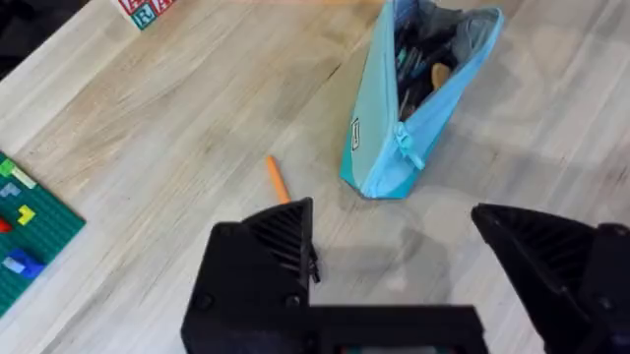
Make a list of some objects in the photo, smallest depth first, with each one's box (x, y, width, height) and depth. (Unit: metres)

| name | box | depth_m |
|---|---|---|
| light blue pencil case | [340, 0, 164, 199] | 0.325 |
| blue toy block | [3, 249, 42, 30] | 0.358 |
| green building block baseplate | [0, 152, 86, 165] | 0.383 |
| yellow toy block | [18, 205, 17, 21] | 0.386 |
| orange pen | [267, 155, 23, 49] | 0.391 |

